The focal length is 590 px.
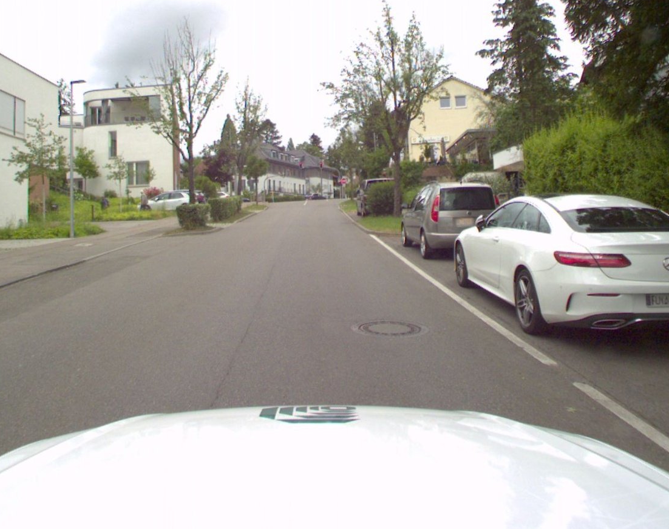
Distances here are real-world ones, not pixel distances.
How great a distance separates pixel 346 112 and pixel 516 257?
735 inches

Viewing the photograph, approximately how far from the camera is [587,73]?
10.3 meters

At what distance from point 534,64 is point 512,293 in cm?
1675

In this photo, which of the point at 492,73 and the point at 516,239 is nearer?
the point at 516,239

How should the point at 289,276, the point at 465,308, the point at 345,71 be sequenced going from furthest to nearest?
the point at 345,71 → the point at 289,276 → the point at 465,308

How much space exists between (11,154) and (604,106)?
965 inches

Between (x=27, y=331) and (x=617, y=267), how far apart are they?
6.35 meters

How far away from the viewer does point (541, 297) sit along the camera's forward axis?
5993 millimetres

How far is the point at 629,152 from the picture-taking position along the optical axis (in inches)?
439

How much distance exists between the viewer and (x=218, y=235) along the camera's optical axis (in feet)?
67.1

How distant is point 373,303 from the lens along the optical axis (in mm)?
7936

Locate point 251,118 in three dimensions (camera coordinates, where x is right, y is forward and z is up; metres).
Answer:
(-5.39, 36.58, 9.20)

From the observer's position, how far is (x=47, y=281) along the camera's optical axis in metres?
11.3

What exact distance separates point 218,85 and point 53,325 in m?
17.2

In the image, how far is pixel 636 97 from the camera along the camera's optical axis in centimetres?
1045

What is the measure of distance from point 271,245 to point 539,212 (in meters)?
10.2

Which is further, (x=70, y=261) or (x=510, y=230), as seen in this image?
(x=70, y=261)

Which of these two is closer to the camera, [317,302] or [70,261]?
[317,302]

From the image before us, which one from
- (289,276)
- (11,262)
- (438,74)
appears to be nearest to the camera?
(289,276)

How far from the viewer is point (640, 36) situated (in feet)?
31.1

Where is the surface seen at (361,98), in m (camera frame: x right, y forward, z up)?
(1.05, 23.65, 6.73)

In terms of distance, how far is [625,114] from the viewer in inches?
430

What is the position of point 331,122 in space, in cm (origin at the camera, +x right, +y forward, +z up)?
(-20, 2424, 590)
